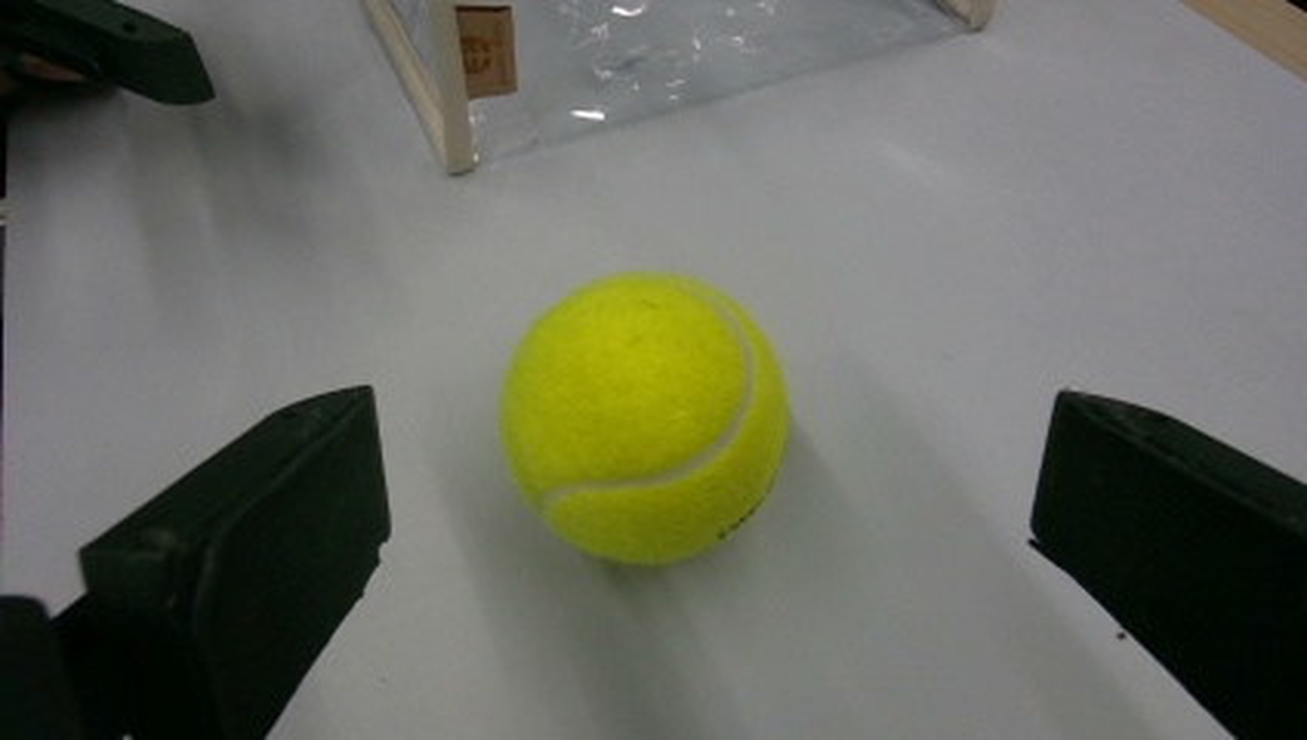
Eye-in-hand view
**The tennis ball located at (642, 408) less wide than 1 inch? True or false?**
False

